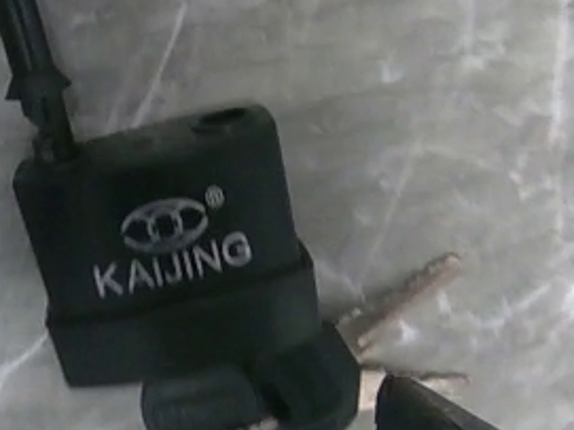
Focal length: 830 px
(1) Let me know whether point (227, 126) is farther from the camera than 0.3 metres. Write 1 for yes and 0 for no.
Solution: 0
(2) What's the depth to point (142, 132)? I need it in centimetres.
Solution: 17.2
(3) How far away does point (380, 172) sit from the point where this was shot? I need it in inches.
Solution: 7.9
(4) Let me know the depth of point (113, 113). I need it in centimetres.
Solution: 17.4
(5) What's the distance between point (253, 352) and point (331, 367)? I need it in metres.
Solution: 0.036
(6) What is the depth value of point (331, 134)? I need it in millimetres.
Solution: 192
